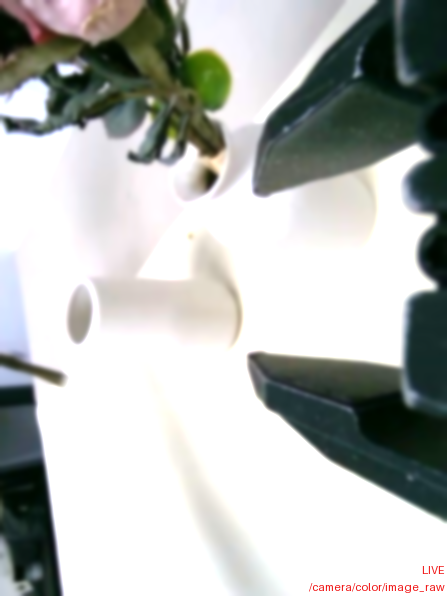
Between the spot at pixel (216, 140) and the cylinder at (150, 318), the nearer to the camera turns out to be the spot at pixel (216, 140).
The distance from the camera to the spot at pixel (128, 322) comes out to 27.0 cm.
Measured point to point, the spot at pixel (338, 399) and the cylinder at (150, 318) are 23.2 cm apart.
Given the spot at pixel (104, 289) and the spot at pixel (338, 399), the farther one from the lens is the spot at pixel (104, 289).
